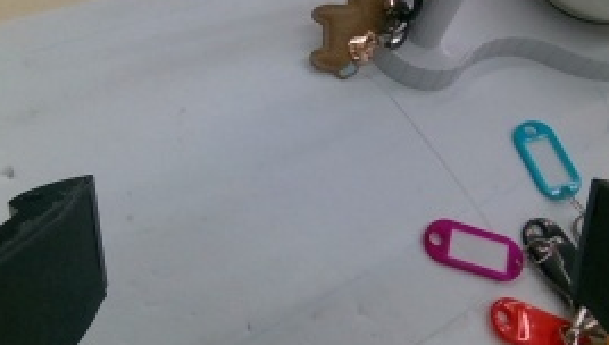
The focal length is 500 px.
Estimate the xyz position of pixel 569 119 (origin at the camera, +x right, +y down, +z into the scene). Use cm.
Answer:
(15.4, -3.1, 29.1)

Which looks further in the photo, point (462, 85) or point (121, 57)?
point (462, 85)

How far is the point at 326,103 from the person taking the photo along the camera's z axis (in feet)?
0.872

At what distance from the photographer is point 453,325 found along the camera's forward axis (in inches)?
8.57

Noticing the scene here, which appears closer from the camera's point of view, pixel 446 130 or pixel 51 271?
pixel 51 271

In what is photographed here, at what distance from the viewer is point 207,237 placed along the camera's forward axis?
0.218 m

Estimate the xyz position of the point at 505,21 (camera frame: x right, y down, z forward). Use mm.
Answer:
(122, -92, 302)

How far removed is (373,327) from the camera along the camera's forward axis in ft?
0.693

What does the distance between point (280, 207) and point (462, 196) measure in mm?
93

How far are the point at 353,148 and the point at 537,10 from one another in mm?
162

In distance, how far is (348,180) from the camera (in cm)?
24.5

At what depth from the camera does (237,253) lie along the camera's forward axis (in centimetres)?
21.7

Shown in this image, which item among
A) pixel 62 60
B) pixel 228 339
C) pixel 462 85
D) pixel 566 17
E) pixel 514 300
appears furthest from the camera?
pixel 566 17

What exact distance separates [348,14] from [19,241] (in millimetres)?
234

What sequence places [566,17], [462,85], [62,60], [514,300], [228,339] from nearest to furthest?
[228,339] < [514,300] < [62,60] < [462,85] < [566,17]

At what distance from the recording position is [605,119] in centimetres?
29.6

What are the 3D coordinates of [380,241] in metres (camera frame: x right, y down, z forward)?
(0.035, 0.032, 0.231)

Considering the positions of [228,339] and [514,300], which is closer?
[228,339]

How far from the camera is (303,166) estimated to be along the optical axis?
0.800 ft

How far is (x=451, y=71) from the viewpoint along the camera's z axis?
0.903ft

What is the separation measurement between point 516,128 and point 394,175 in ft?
0.269

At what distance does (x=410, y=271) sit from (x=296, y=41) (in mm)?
143

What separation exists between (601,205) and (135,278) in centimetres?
17.2
